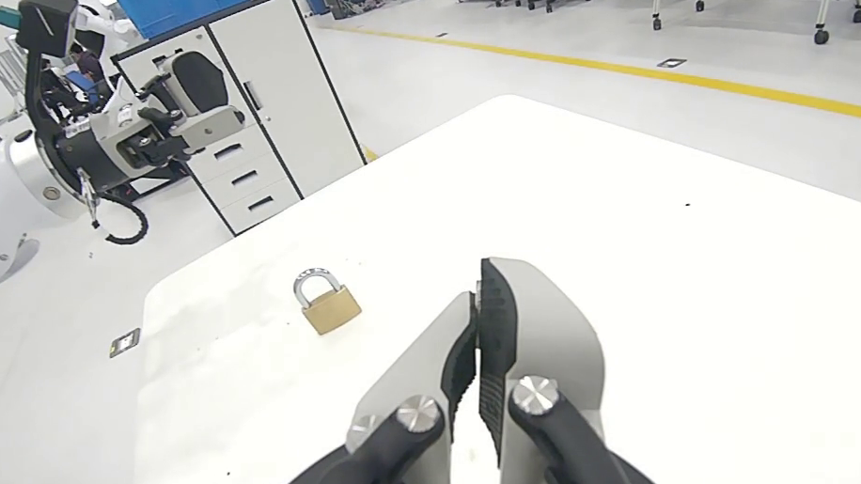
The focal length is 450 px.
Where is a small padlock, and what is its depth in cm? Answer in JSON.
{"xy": [330, 310], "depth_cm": 41.3}
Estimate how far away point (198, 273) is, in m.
0.610
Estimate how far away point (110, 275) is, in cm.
242.8
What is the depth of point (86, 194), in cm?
35.8
